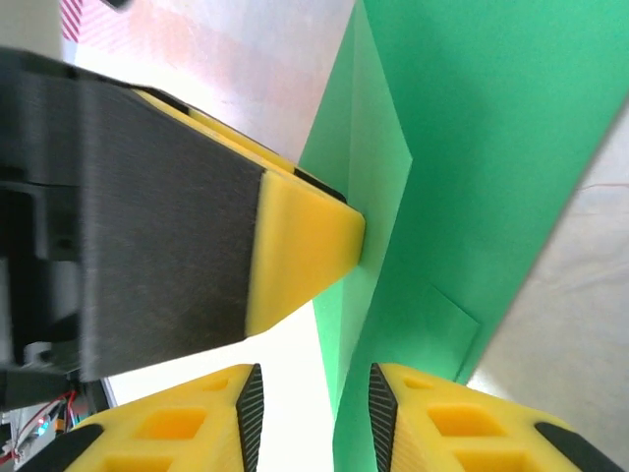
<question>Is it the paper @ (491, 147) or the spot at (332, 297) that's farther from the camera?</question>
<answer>The spot at (332, 297)</answer>
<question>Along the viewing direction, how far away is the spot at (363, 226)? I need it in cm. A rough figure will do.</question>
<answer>Approx. 10 centimetres</answer>
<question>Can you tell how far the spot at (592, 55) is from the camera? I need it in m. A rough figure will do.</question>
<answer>Approx. 0.08 metres</answer>
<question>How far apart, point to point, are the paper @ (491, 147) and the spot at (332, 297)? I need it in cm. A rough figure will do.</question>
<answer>Approx. 7 centimetres</answer>
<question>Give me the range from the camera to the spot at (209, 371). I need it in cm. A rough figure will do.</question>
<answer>Approx. 21 centimetres</answer>
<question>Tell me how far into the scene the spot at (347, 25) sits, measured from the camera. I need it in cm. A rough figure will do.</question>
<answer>Approx. 14 centimetres</answer>
